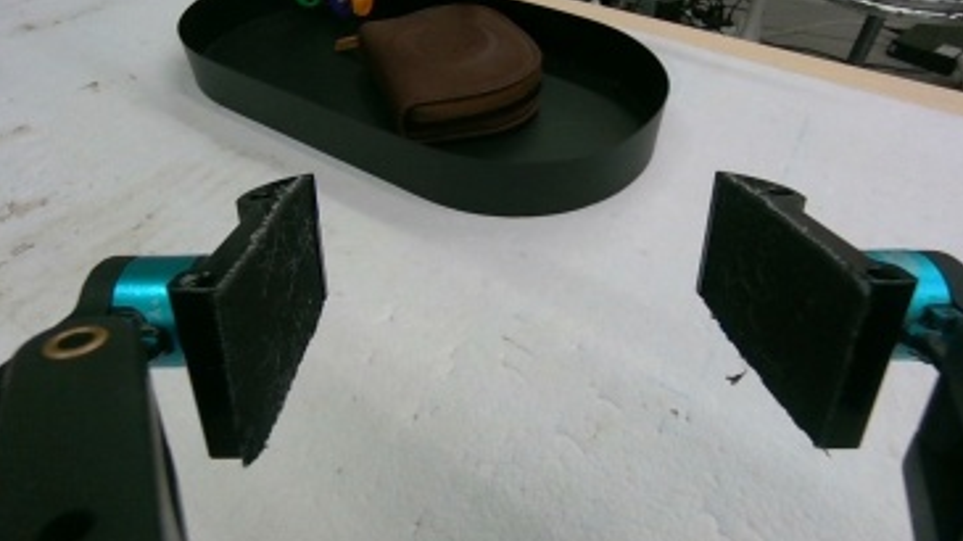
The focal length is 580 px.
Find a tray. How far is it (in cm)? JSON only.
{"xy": [547, 170], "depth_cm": 23.5}
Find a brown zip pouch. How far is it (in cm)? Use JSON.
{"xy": [452, 59], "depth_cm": 29.8}
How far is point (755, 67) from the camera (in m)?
0.35
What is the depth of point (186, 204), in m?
0.26
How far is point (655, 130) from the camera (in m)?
0.26
